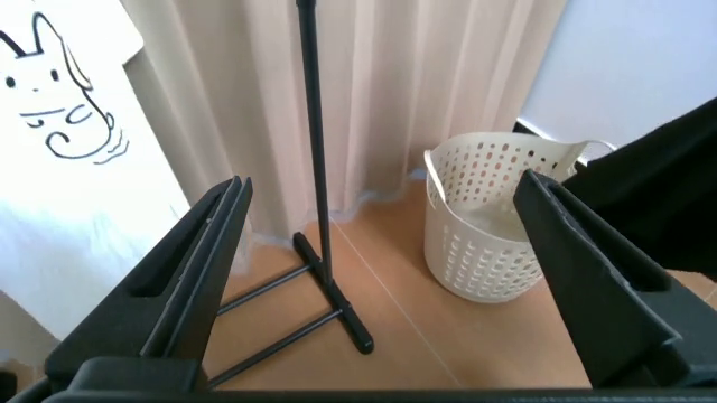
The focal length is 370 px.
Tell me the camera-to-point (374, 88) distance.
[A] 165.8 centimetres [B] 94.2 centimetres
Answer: B
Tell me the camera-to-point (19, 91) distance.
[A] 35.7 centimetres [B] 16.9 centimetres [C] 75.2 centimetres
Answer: A
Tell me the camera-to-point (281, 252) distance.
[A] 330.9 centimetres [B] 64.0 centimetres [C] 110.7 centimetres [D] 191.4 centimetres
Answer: C
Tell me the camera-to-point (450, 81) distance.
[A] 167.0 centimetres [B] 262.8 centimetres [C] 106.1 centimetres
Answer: C
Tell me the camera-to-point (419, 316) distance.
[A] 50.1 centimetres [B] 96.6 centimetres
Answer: B
